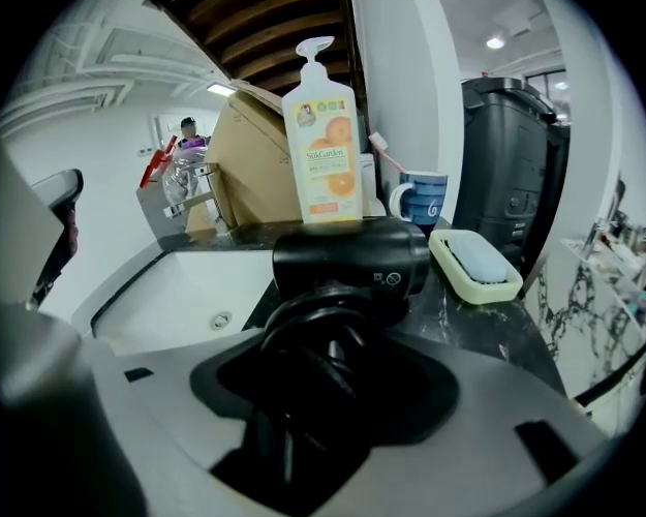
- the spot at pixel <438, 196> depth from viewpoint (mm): 189
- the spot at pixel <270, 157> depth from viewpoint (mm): 262
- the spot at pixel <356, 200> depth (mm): 219
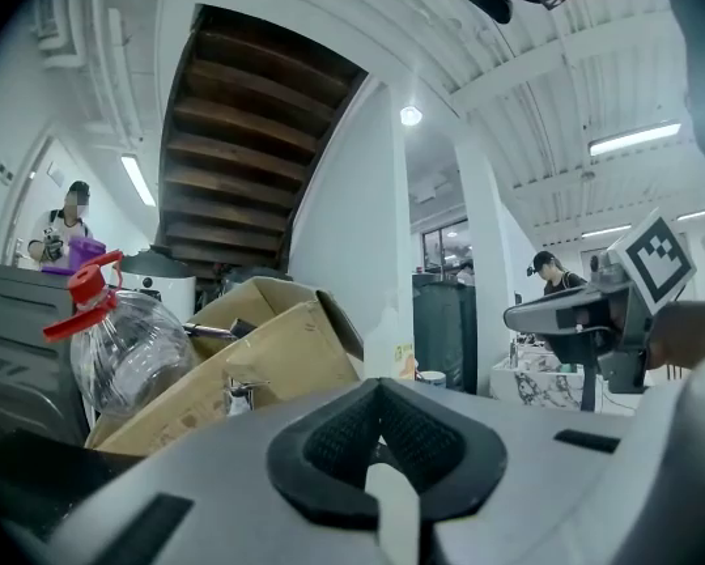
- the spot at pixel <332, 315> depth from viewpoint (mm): 356
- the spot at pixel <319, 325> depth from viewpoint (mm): 337
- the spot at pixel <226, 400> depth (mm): 236
